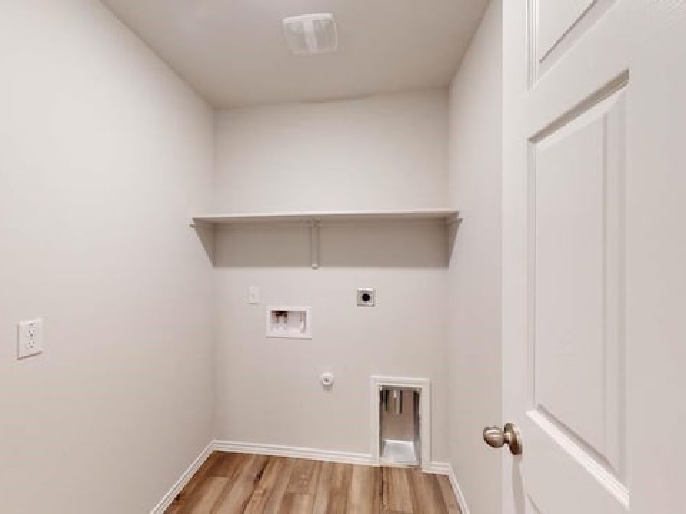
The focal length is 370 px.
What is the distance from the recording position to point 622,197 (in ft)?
1.68

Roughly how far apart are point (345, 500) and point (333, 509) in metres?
0.09

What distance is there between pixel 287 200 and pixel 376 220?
60 centimetres

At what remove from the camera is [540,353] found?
2.36ft

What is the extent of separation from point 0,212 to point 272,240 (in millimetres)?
1489

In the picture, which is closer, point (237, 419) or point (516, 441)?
point (516, 441)

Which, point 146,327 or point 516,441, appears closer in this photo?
point 516,441

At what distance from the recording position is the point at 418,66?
2.04m

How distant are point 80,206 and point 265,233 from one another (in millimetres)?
1183

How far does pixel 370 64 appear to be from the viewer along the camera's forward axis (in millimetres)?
2006

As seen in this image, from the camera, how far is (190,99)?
2.18 meters

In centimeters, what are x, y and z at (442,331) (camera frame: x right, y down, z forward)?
(60, 46, 231)

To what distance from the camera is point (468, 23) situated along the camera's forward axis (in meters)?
1.69

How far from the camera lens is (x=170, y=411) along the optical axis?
195cm

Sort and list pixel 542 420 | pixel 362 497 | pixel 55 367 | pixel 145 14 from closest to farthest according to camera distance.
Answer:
pixel 542 420 → pixel 55 367 → pixel 145 14 → pixel 362 497

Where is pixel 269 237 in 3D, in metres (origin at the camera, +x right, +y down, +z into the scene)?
(-0.50, -0.13, 2.43)

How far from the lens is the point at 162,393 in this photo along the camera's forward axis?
73.5 inches

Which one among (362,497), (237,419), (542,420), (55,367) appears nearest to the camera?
(542,420)

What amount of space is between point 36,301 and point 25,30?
2.86 ft

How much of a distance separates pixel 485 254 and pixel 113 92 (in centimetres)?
174

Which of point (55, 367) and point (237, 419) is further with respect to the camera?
point (237, 419)

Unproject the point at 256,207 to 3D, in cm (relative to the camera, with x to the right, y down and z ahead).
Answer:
(-59, -33, 245)

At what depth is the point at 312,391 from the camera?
7.89ft
